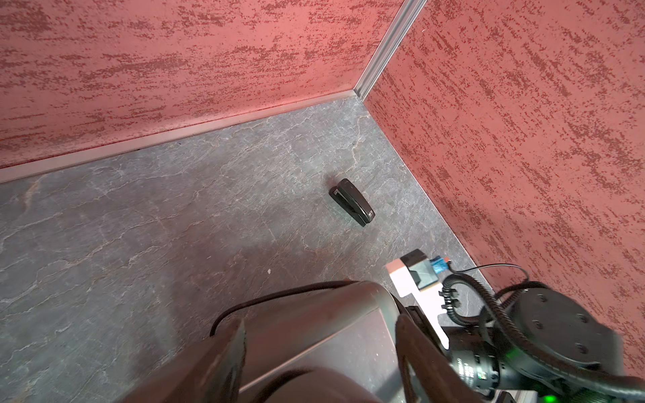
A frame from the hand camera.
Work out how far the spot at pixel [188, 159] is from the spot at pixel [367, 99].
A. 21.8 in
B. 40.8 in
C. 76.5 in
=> A
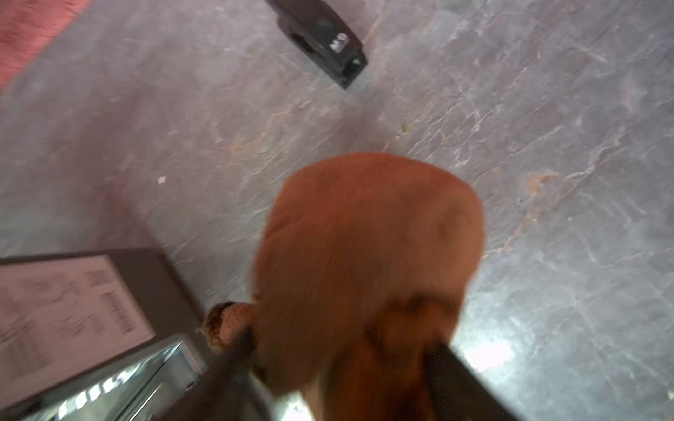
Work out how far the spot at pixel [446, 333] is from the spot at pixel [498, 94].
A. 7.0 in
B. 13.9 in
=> A
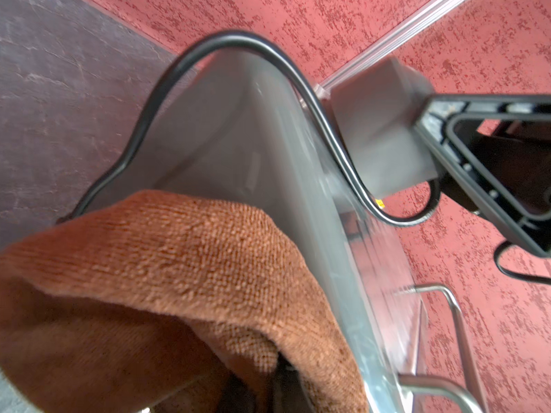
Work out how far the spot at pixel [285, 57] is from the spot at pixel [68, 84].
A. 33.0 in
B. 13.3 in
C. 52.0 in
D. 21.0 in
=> B
